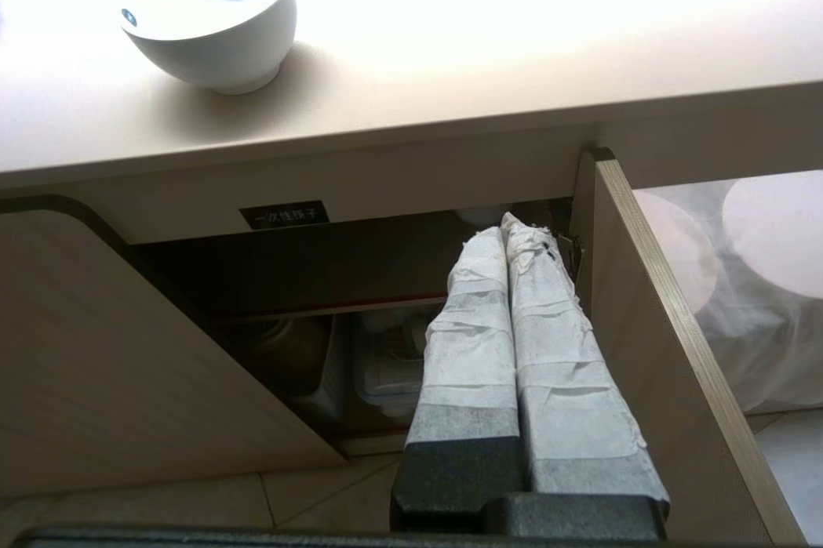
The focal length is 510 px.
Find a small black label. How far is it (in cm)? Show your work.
Position in the image: (284, 216)
Endpoints: (246, 220), (325, 211)
Apparent size = sqrt((325 - 246)^2 + (220 - 211)^2) = 80 px
Actual size: about 6.4 cm
Depth = focal length * actual size / apparent size = 510 * 6.4 / 80 = 40.8 cm
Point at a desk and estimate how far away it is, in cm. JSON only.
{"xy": [430, 100], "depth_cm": 33.3}
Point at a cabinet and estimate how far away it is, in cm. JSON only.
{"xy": [336, 297], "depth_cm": 73.5}
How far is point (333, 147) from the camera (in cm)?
32.9
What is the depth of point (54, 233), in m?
0.366
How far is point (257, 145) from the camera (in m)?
0.323
